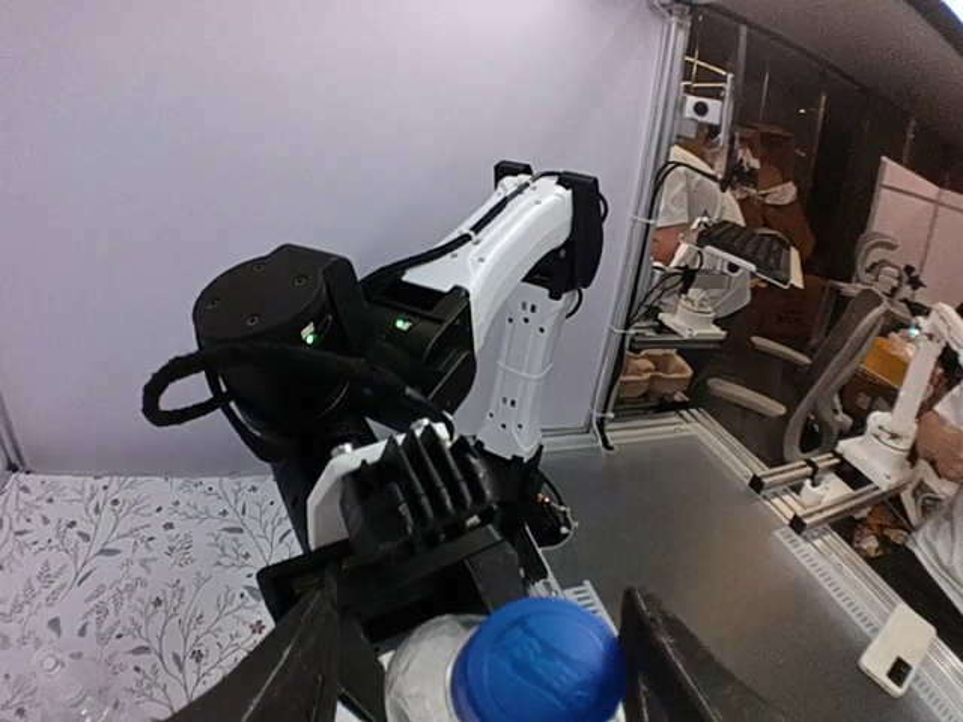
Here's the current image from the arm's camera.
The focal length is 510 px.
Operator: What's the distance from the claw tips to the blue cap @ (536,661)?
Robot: 2.2 cm
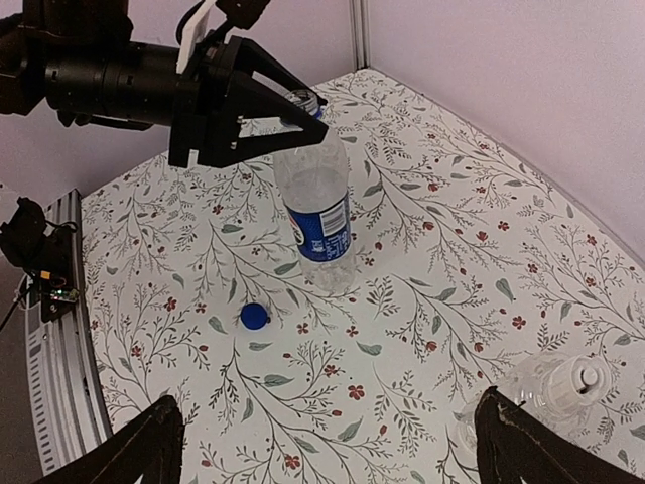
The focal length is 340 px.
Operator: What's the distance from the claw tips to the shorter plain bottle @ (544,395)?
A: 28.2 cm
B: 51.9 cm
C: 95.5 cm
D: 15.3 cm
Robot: D
